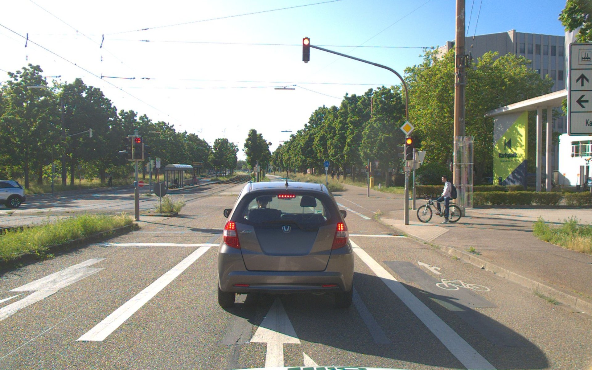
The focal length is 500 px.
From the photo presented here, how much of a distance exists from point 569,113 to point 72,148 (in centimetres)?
6559

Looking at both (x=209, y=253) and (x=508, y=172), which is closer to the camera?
(x=209, y=253)

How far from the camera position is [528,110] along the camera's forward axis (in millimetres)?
48541

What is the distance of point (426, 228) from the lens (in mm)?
17191

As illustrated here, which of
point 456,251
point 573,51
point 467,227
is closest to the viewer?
point 573,51

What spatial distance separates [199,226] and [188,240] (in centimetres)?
393

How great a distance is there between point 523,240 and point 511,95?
44791mm

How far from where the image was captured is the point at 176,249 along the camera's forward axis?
11.2m

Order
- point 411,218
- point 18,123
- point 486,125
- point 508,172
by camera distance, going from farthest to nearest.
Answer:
1. point 486,125
2. point 508,172
3. point 18,123
4. point 411,218

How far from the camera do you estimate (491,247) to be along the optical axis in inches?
449

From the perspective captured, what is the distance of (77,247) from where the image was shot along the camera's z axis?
11455 millimetres

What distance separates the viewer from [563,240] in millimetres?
12536

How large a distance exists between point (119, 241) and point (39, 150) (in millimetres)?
48140

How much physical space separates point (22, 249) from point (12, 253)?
2.08ft

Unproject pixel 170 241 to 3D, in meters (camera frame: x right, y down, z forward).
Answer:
(-3.29, 1.45, 12.64)

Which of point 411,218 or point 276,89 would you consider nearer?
point 411,218

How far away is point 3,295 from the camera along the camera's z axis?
663 cm

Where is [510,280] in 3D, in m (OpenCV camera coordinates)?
(3.52, 1.57, 8.34)

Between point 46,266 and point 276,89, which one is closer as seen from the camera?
point 46,266

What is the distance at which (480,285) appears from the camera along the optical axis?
784 cm

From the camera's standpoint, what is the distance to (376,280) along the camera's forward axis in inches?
318

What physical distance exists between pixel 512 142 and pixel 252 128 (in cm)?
2750

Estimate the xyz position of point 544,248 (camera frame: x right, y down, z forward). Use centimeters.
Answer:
(553, 143, 1128)
